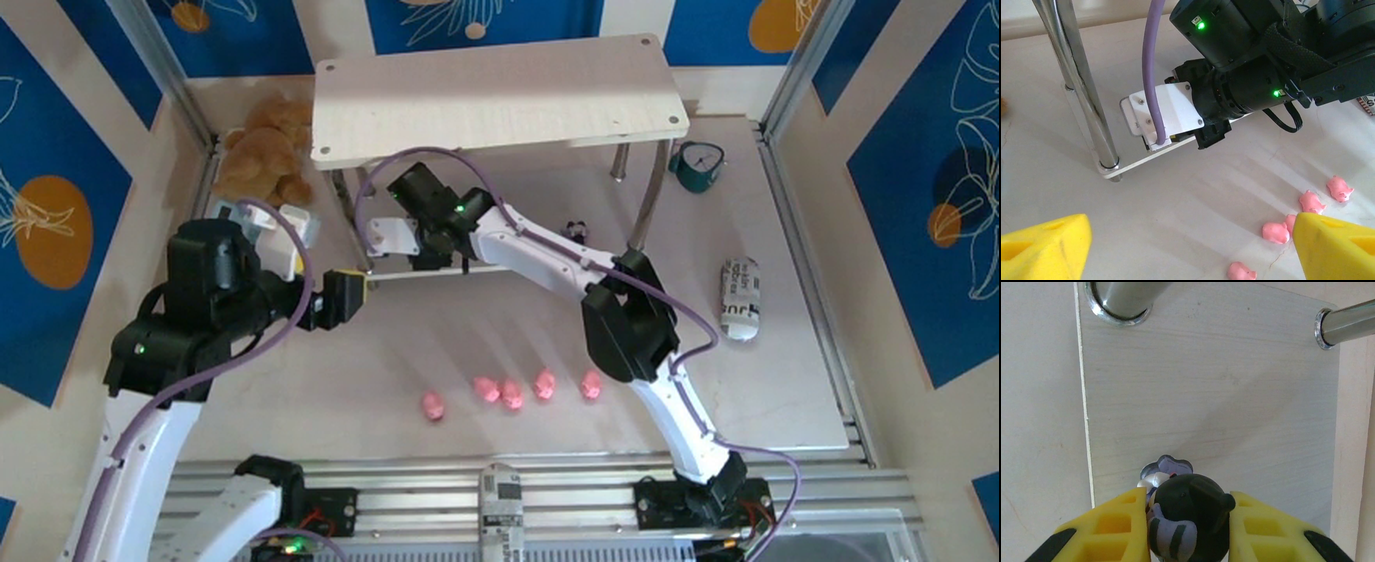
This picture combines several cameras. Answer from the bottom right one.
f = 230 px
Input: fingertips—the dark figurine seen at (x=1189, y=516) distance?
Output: about 24 mm
